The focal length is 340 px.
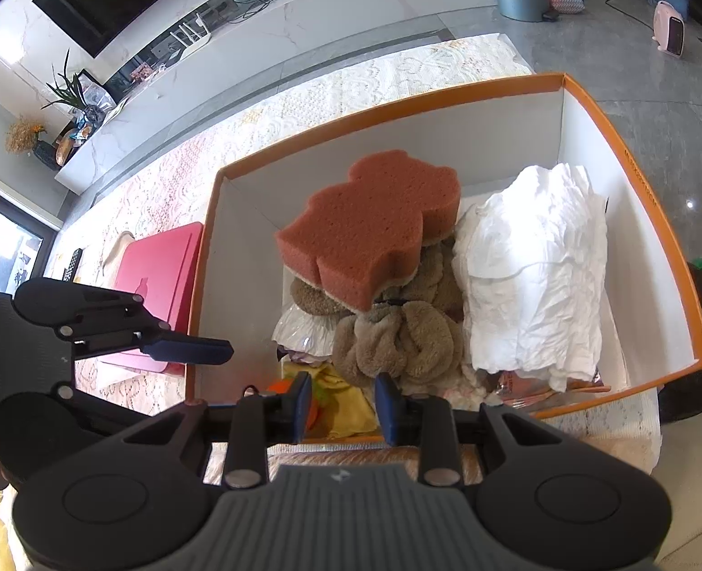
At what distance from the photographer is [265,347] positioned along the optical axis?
270mm

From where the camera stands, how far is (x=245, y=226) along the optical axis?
284 millimetres

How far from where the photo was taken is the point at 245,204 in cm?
28.6

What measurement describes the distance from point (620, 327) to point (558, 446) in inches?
8.26

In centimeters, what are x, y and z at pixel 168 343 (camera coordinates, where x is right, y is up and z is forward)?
(-10.3, -3.2, 17.0)

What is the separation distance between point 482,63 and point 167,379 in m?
0.57

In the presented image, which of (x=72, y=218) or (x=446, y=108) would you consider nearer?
(x=446, y=108)

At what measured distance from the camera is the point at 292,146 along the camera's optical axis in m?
0.24

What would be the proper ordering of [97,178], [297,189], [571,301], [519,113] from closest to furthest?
[571,301] → [519,113] → [297,189] → [97,178]

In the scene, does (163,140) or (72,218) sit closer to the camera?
(163,140)

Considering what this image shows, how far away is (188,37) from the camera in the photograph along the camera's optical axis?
4.263 ft

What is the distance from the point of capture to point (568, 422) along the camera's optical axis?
19.5cm

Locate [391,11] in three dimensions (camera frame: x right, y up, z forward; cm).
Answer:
(19.2, 124.6, 116.1)

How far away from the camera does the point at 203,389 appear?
197 mm

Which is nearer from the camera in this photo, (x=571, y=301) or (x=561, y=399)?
(x=571, y=301)

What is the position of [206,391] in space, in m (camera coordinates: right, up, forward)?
(-0.094, -0.068, 0.199)

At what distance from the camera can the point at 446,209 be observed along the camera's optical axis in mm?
197

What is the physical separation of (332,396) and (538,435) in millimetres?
199

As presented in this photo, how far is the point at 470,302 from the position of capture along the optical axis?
0.19 meters

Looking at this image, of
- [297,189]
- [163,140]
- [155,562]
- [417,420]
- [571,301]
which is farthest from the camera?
[163,140]

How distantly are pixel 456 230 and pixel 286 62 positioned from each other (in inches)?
64.30

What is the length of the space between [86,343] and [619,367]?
34.8cm

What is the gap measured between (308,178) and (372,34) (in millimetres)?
1450
